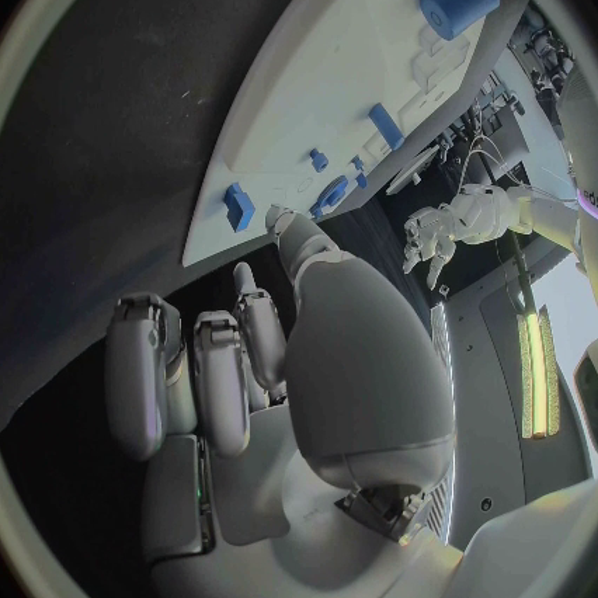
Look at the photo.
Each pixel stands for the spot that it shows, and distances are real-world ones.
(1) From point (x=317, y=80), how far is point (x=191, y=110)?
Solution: 71 mm
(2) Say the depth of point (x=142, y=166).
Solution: 71 mm
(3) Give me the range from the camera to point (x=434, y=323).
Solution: 2367 mm
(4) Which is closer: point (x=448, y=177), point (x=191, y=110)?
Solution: point (x=191, y=110)
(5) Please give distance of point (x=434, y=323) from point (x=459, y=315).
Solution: 399 mm
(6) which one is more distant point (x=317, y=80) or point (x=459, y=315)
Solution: point (x=459, y=315)
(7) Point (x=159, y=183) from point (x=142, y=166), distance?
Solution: 18 mm
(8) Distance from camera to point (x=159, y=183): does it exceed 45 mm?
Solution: yes
